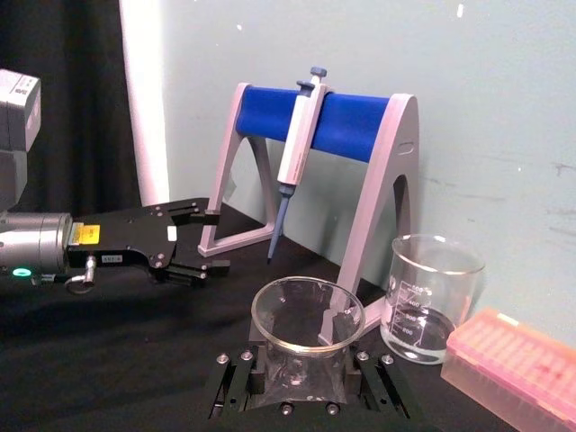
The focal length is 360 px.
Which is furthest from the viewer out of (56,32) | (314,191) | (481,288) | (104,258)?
(56,32)

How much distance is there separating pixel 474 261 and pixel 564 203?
9.6cm

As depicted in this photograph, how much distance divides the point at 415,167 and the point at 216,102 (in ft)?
1.73

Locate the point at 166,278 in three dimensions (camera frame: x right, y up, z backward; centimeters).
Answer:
(-11.5, -6.0, -33.8)

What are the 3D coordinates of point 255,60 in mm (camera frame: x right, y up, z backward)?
(-56, 284, -645)

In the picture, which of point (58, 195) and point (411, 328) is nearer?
point (411, 328)

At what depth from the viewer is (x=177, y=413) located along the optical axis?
306mm

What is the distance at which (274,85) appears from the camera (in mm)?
617

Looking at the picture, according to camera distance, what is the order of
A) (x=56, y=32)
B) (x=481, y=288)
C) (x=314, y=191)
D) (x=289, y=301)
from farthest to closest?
(x=56, y=32) → (x=314, y=191) → (x=481, y=288) → (x=289, y=301)

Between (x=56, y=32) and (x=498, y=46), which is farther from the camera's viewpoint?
(x=56, y=32)

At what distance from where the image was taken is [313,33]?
0.53 m

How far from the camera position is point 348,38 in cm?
48.3

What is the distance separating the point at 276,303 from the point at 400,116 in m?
0.25

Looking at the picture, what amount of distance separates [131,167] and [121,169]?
0.03m

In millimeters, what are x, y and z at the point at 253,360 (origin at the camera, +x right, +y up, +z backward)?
(-12, -55, -135)

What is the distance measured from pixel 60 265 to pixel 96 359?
11.2cm

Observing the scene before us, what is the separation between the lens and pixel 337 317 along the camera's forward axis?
159 millimetres

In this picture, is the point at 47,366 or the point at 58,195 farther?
the point at 58,195

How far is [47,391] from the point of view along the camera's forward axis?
31.9 centimetres

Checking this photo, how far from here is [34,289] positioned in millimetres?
463

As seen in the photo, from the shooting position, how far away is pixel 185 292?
47.8 cm

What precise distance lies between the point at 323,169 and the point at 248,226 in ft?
0.71

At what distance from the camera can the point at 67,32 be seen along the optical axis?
812mm
